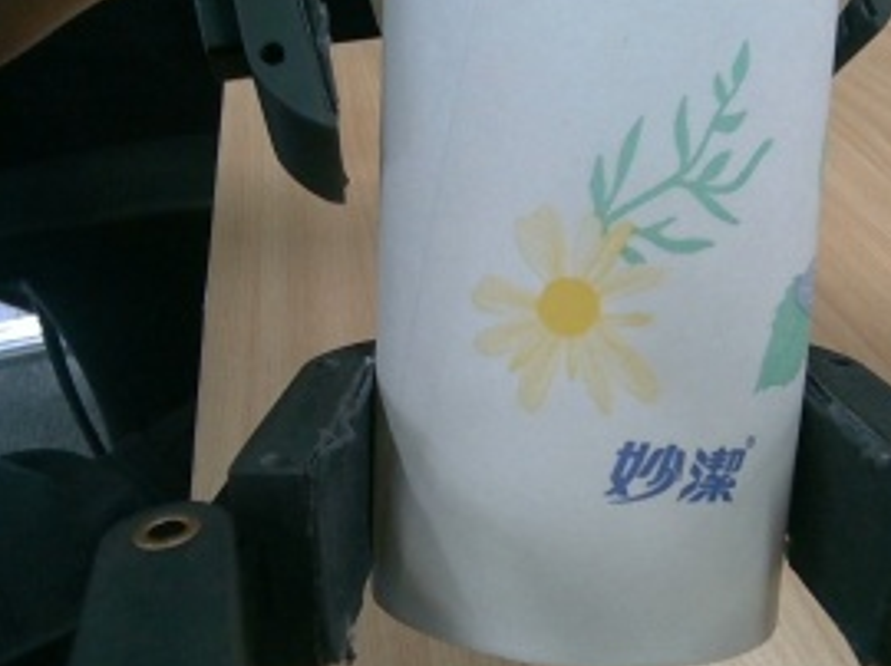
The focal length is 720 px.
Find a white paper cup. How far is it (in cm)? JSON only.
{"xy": [605, 87], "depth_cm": 6.7}
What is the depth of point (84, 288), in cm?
39.4
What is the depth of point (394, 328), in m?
0.081
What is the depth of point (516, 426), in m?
0.074
